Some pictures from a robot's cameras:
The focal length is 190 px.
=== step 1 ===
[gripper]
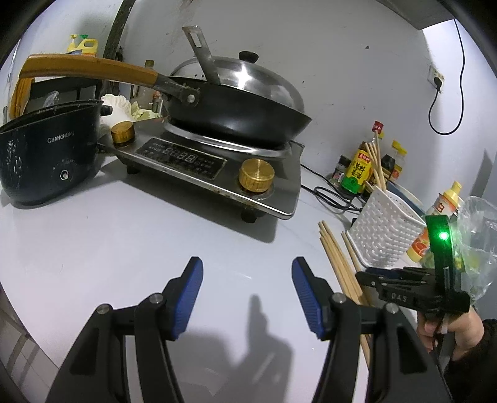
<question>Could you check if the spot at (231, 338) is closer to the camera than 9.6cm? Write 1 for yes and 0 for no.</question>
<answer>0</answer>
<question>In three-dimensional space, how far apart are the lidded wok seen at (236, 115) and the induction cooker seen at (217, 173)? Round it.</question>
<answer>9cm</answer>
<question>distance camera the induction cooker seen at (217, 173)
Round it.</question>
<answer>23cm</answer>
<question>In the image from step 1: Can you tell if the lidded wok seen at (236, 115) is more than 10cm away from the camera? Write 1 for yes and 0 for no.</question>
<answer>1</answer>
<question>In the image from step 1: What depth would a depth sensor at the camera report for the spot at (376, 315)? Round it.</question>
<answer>6cm</answer>
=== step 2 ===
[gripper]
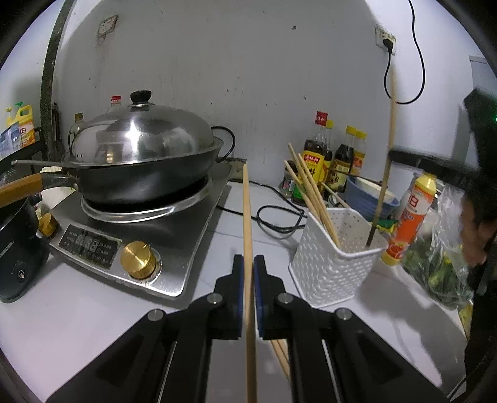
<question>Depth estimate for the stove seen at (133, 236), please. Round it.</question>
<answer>22cm</answer>
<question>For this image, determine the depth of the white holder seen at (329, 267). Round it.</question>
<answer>21cm</answer>
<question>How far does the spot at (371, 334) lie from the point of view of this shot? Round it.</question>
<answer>5cm</answer>
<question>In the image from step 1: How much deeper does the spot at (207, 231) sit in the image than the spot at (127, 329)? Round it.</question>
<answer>18cm</answer>
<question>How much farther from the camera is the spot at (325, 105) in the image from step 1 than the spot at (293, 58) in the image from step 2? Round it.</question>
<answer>11cm</answer>
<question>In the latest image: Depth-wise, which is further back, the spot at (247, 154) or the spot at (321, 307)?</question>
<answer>The spot at (247, 154)</answer>
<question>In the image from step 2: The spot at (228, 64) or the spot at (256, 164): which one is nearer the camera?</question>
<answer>The spot at (228, 64)</answer>
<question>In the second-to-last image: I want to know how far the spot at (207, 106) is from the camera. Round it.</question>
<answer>23cm</answer>
